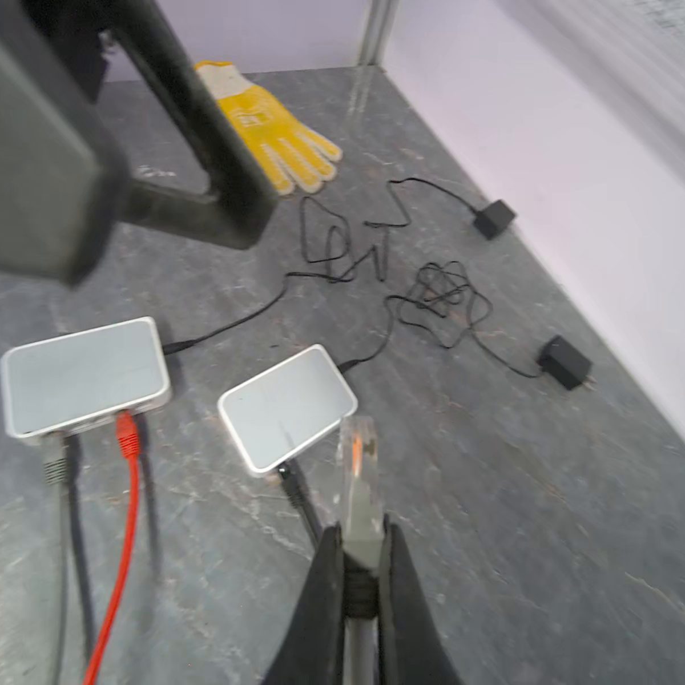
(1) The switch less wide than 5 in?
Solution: Yes.
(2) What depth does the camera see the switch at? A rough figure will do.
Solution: 13 in.
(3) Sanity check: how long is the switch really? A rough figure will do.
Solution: 4 in.
